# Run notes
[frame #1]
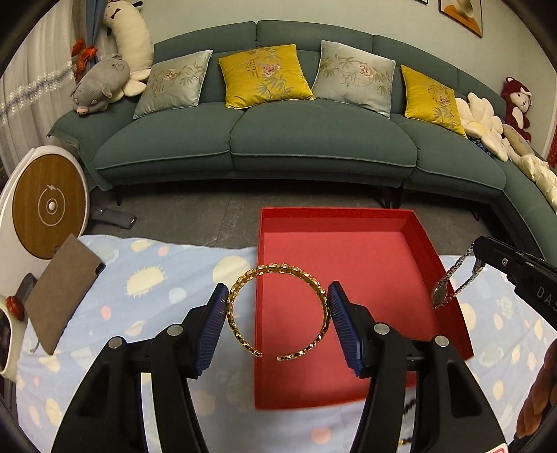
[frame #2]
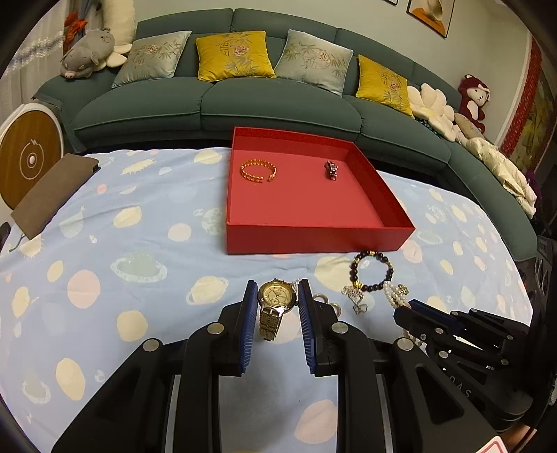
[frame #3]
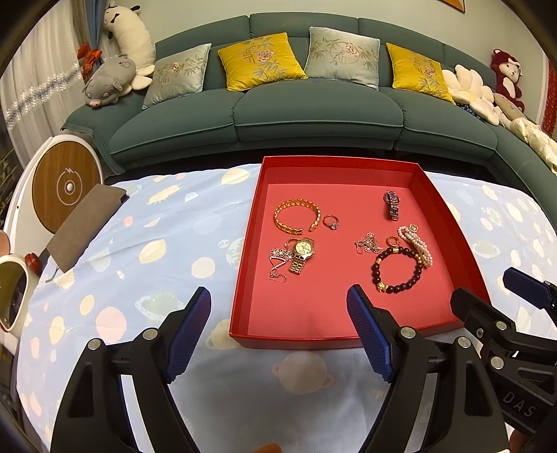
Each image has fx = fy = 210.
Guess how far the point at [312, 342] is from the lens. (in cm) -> The distance from the camera to the point at [312, 342] comes out to 14.4 centimetres.
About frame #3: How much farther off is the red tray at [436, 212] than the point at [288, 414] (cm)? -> The depth of the red tray at [436, 212] exceeds that of the point at [288, 414] by 9.5 centimetres.
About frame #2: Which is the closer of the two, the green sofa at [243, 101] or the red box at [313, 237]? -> Between the green sofa at [243, 101] and the red box at [313, 237], the one more in the foreground is the red box.
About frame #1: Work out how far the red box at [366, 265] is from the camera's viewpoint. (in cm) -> Along the camera's viewing axis, the red box at [366, 265] is 28.7 centimetres out.
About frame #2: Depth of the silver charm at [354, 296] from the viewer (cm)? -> The silver charm at [354, 296] appears at a camera distance of 23.0 centimetres.
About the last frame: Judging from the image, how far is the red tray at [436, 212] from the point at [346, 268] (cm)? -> The point at [346, 268] lies at a distance from the red tray at [436, 212] of about 15.0 centimetres.
